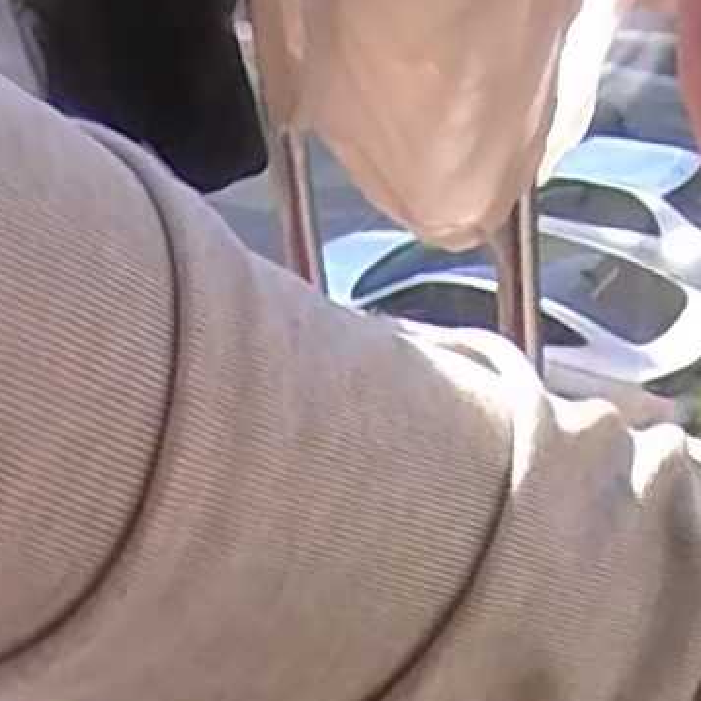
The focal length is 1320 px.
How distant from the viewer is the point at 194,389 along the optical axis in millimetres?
235

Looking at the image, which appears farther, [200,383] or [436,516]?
[436,516]

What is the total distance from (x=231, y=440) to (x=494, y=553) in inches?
2.36

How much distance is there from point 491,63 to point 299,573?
1.225 ft

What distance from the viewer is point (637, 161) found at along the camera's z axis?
644 mm

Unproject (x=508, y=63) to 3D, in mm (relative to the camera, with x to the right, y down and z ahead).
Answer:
(69, -125, 569)

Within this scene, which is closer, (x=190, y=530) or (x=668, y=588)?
(x=190, y=530)

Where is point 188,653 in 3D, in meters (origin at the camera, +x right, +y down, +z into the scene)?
(-0.031, 0.059, 0.259)

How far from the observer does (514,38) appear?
0.560 meters

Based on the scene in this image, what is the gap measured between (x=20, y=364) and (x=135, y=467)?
2.8 cm

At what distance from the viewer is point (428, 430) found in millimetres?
269

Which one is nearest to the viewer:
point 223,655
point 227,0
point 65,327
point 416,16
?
point 65,327

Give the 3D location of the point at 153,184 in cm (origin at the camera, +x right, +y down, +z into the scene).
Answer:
(-3.8, -3.2, 25.5)

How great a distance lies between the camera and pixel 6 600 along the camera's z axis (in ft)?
0.777

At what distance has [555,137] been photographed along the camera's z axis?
2.150 ft

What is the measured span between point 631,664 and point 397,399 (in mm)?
78

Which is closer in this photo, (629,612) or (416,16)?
(629,612)

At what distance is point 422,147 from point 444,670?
0.395 m

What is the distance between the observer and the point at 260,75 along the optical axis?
2.176 feet

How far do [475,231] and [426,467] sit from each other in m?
0.393

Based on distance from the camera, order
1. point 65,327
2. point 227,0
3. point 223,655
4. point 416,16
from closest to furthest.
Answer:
point 65,327, point 223,655, point 416,16, point 227,0

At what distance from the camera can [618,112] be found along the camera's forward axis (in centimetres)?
62.0

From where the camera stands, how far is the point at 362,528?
0.829 feet
